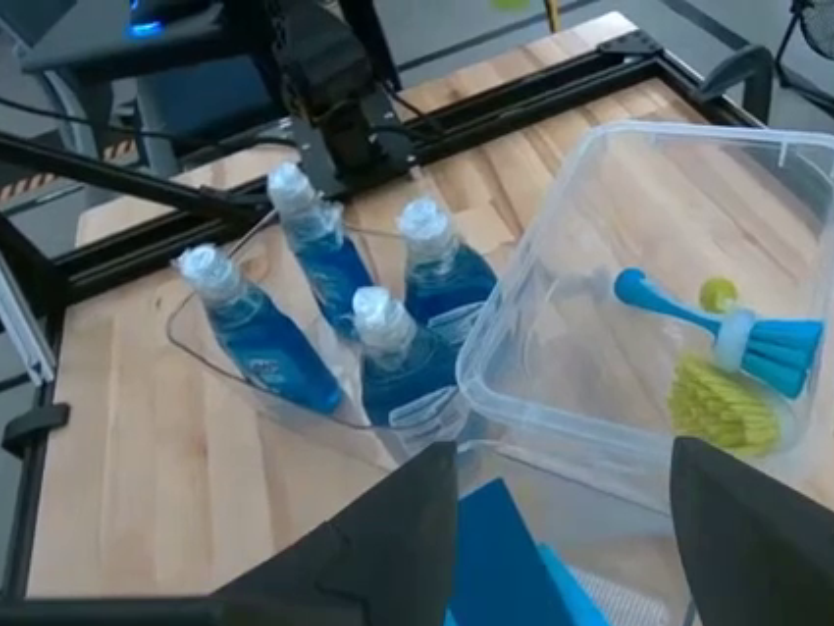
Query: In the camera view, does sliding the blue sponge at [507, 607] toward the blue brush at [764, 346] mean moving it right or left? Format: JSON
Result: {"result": "right"}
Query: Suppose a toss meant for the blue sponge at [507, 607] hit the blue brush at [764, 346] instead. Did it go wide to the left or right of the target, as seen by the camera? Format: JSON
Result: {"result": "right"}
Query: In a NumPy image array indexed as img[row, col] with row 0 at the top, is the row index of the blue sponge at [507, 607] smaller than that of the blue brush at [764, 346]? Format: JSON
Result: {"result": "no"}
